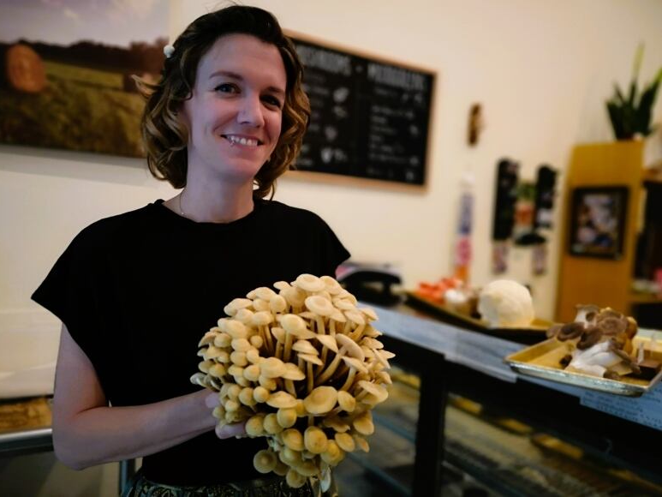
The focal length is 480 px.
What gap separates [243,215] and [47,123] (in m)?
0.45

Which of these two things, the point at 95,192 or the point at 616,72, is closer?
the point at 95,192

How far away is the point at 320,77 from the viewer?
7.68 ft

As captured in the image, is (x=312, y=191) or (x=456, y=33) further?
(x=456, y=33)

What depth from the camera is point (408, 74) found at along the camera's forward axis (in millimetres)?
2626

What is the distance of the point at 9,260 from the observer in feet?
2.83

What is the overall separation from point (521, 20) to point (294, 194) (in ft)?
6.54

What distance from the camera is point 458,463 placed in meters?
1.58

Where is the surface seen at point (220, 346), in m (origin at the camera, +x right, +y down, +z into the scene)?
(-0.14, 0.13, 0.62)

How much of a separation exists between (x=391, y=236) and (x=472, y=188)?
2.25 feet

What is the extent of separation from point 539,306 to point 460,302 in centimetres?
213

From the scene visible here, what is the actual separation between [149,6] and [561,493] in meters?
1.77

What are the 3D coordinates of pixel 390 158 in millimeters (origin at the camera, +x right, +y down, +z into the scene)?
(325, -490, 2620)

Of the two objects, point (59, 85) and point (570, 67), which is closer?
point (59, 85)

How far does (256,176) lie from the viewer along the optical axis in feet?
3.66

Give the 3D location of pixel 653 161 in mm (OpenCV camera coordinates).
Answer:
(2656, -717, 3990)

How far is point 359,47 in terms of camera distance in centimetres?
245

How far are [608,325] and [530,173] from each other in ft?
7.80

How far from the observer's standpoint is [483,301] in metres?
1.45

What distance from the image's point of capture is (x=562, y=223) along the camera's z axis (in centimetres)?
351

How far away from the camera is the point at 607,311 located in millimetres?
1159

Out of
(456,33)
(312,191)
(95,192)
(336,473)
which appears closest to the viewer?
(95,192)

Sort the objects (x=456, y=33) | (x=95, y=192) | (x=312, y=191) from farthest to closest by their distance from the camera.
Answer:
1. (x=456, y=33)
2. (x=312, y=191)
3. (x=95, y=192)
